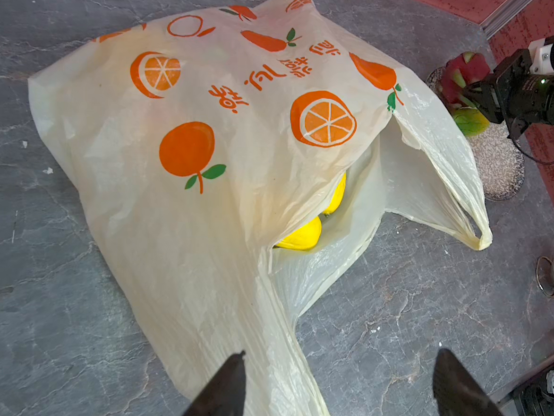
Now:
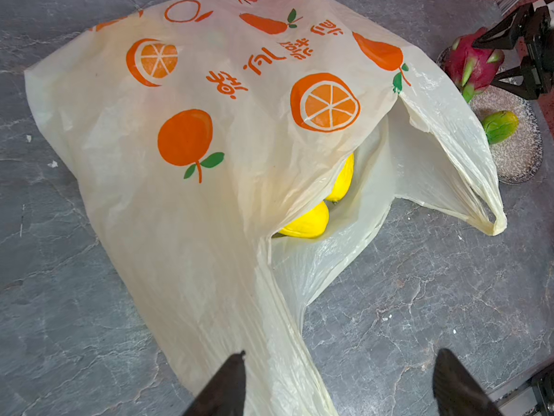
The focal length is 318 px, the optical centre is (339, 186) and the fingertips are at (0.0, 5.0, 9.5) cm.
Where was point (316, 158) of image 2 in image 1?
[314, 172]
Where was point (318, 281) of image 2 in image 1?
[310, 292]
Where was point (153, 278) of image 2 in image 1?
[152, 286]
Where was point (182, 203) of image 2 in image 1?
[183, 213]
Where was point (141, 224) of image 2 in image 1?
[142, 232]
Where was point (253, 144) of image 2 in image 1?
[254, 157]
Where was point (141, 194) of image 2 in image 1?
[142, 203]
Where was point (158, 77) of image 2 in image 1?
[161, 89]
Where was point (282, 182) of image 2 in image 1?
[283, 194]
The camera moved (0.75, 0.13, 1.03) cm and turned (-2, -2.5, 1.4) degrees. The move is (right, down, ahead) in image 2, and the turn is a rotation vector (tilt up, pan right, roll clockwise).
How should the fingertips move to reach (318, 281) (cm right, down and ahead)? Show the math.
In image 1: (310, 292)
Lens distortion: small
Without the rotation = (310, 292) rotated by (2, 2.5, -1.4) degrees = (327, 280)
Disparity in x = 327 − 318 = 9 px, too small to triangulate
Estimated depth ≈ 31.4 cm
Right of the camera ≈ -2.1 cm
Down from the camera ≈ 8.8 cm
Offset = (right, down, depth) − fingertips = (-2.1, 8.8, 31.4) − (0.0, 5.0, 9.5) = (-2.1, 3.8, 21.9) cm
Between the fingers? no
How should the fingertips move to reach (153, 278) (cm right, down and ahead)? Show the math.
In image 1: (152, 286)
Lens distortion: small
Without the rotation = (152, 286) rotated by (2, 2.5, -1.4) degrees = (174, 276)
Disparity in x = 174 − 153 = 21 px
Pixels from centre = 174 − 339 = -165 px
Depth = (focal length × move right − pixels from centre × move ahead) / disparity = (318 × 0.75 − (-165) × 1.03) / 21 = (238.5 − (-169.95)) / 21 = 408.45 / 21 = 19.4 cm
Right of the camera ≈ -11.4 cm
Down from the camera ≈ 5.3 cm
Offset = (right, down, depth) − fingertips = (-11.4, 5.3, 19.4) − (0.0, 5.0, 9.5) = (-11.4, 0.3, 9.9) cm
Between the fingers? no
